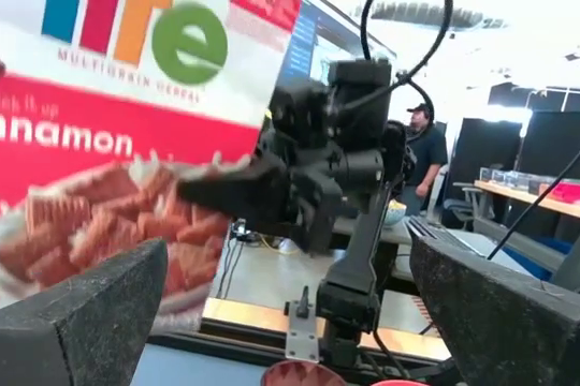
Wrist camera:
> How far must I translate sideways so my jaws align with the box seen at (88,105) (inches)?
Should be 4.4 inches left.
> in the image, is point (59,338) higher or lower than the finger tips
Point (59,338) is lower in the image.
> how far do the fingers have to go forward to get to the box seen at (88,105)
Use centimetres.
About 11.6 centimetres, forward only.
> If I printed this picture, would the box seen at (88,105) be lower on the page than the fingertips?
No.
